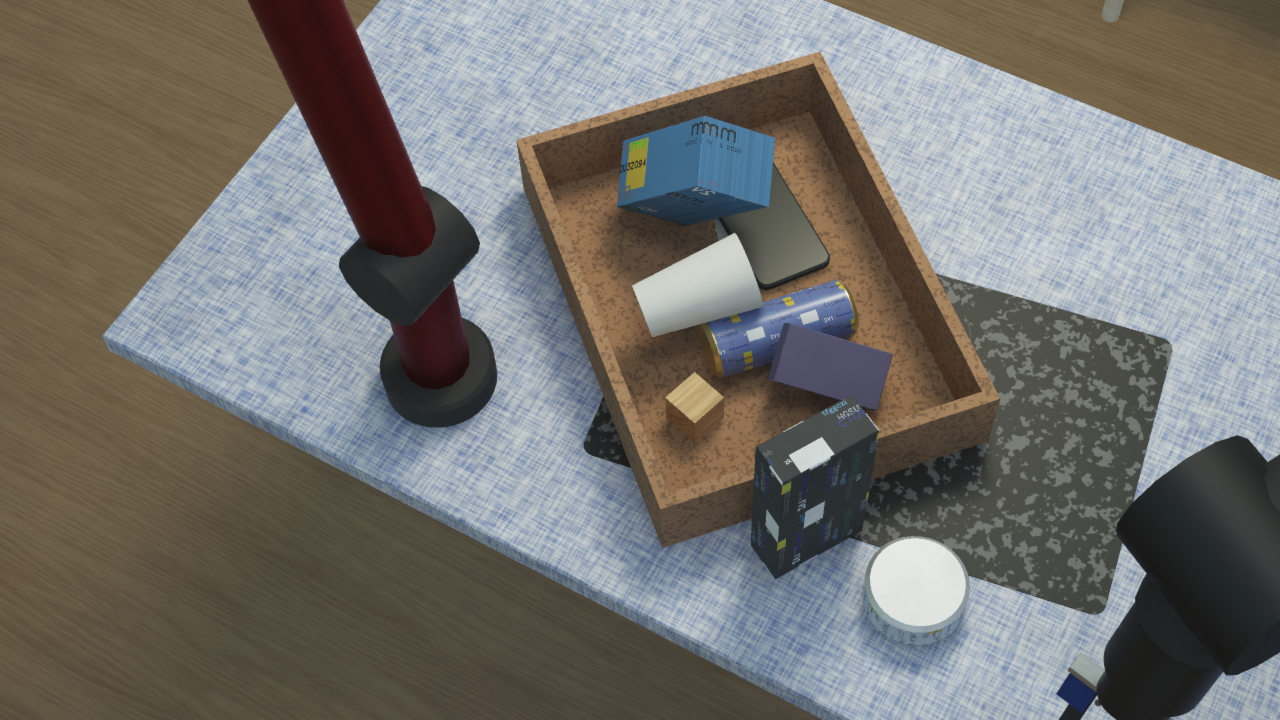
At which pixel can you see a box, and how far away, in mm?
(812,486), 1381 mm

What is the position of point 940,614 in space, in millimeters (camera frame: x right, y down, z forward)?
(241, 204, 1441)

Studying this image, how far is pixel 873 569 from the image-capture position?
1.46 m

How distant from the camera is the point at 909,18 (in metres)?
2.90

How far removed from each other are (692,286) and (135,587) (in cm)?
121.6

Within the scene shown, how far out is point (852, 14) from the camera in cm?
181.2

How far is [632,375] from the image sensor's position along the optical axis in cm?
160.0

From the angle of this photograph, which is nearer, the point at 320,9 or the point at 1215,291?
the point at 320,9

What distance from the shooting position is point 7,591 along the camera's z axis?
2438 millimetres

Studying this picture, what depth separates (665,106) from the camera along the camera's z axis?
166.3 centimetres

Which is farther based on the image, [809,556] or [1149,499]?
[809,556]

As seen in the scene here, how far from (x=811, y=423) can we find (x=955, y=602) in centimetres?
20.6

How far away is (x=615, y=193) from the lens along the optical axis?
1703 millimetres

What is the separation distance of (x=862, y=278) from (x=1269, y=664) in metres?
0.48

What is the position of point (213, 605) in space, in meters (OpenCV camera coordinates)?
(-0.575, 0.331, 2.418)

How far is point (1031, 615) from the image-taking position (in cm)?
147.6

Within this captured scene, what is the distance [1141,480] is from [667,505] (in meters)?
0.41

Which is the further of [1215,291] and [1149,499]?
[1215,291]
